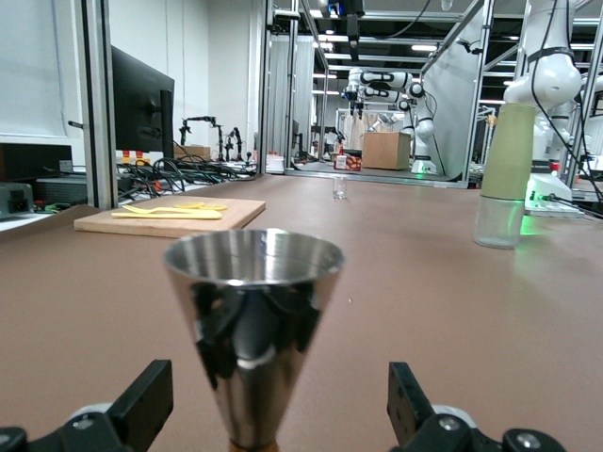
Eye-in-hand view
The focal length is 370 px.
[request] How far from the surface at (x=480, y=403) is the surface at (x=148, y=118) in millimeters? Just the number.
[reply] 1441
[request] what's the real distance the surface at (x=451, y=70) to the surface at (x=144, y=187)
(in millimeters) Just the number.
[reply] 2836
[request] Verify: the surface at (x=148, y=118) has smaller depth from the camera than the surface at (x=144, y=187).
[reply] no
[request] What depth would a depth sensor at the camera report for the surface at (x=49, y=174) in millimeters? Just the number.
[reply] 776
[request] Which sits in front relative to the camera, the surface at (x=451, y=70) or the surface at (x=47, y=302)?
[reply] surface at (x=47, y=302)
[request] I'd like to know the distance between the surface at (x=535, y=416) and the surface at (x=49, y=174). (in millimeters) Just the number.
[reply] 916
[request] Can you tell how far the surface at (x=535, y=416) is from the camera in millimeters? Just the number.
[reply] 209
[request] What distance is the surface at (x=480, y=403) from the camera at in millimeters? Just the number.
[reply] 217
